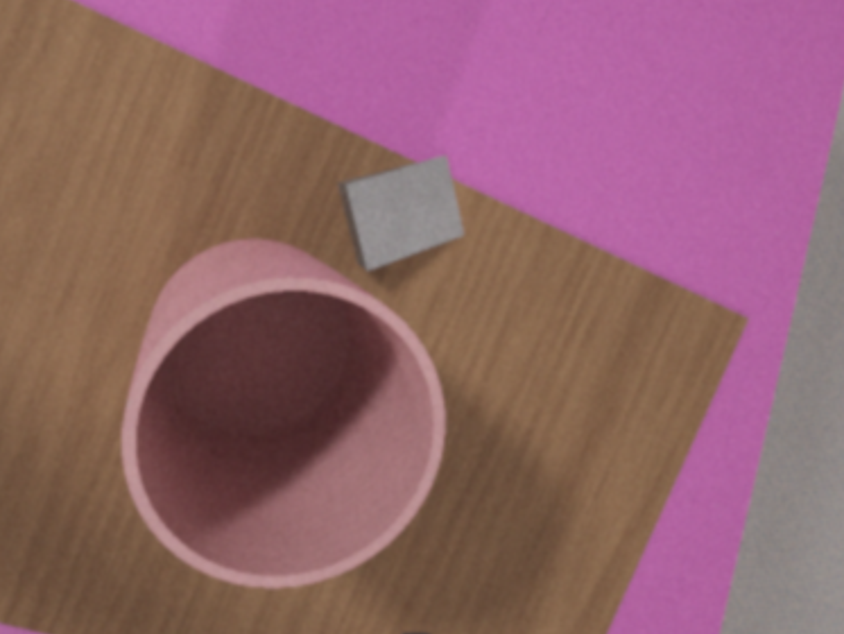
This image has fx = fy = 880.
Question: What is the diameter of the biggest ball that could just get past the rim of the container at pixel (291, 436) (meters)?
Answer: 0.10

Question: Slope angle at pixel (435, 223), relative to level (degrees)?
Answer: 23

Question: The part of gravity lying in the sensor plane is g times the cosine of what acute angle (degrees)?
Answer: 71

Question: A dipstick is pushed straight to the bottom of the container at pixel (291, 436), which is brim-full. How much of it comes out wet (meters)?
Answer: 0.14

